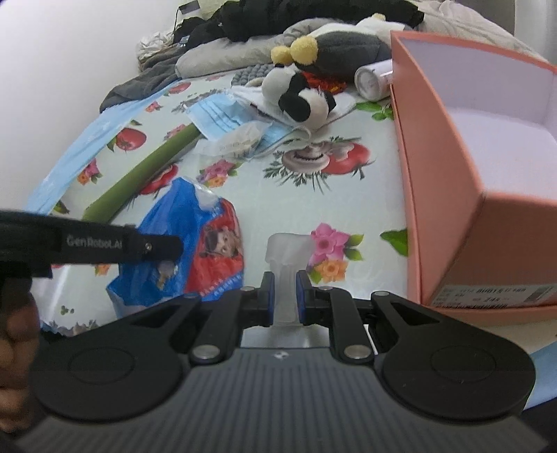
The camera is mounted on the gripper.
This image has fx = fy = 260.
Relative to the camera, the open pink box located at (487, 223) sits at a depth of 7 cm.
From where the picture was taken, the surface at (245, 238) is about 23 cm away.
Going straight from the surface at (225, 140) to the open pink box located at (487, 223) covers 32 cm.
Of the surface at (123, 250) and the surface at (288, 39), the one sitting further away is the surface at (288, 39).
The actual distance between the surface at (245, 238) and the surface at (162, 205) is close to 8 cm.
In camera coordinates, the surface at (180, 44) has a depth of 136 cm.
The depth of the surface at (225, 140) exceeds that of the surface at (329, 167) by 5 cm.
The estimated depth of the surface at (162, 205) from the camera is 21 cm.
